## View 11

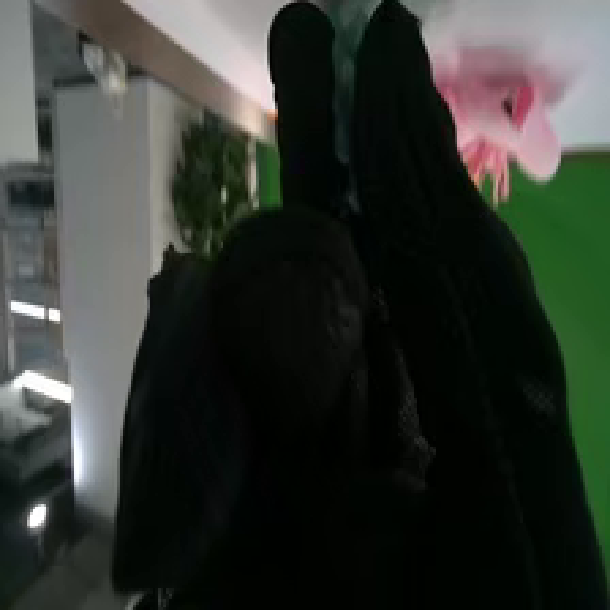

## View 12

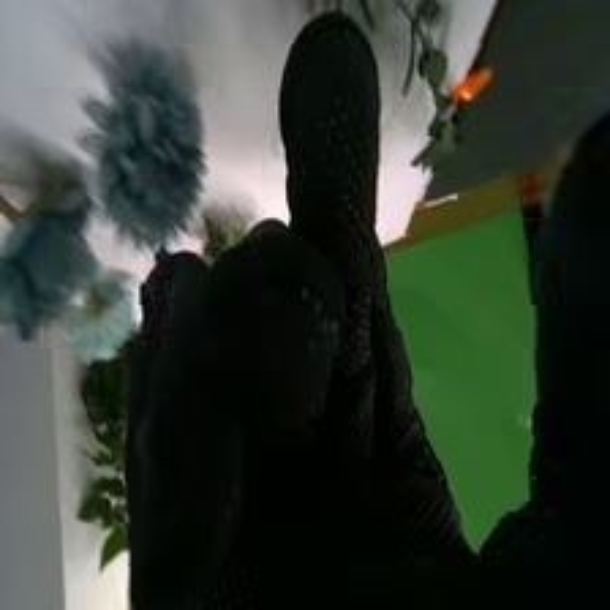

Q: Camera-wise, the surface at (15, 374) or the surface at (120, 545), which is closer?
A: the surface at (15, 374)
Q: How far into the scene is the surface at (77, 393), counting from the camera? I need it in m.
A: 2.51 metres
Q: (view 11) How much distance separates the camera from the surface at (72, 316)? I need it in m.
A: 2.76 metres
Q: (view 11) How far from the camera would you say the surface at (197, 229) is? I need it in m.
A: 2.85 metres
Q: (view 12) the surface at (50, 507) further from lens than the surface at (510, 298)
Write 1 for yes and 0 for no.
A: 1
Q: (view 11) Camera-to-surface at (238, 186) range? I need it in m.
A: 2.92 metres
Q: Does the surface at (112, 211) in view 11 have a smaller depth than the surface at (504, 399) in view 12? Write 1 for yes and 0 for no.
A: 0
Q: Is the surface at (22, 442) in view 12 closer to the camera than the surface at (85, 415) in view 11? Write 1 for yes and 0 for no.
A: 1
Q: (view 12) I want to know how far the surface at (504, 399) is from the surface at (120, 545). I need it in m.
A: 3.21 metres
